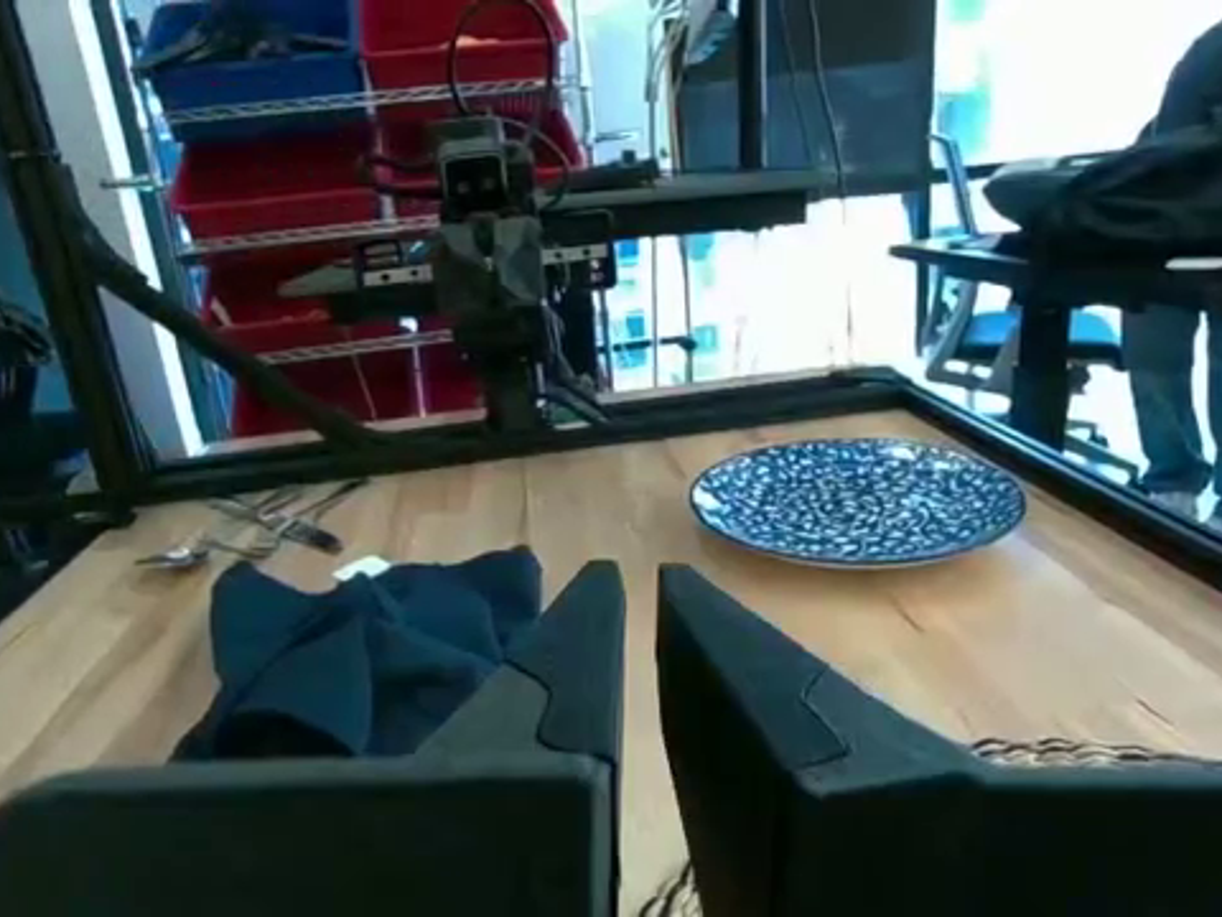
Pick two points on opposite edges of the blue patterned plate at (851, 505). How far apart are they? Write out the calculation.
True size ≈ 20.7 cm
Opposite edges: (693, 503), (1024, 503)
Apparent size = 1024 - 693 = 331 px
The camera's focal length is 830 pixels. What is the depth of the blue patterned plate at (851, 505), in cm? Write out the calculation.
Depth = focal length × true size / apparent size = 830 × 20.7 / 331 = 51.9 cm
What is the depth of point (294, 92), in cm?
239.4
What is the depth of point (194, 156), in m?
2.54
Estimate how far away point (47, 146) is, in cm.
65.2
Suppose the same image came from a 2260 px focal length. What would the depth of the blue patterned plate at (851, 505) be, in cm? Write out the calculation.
Depth = focal length × true size / apparent size = 2260 × 20.7 / 331 = 141.3 cm
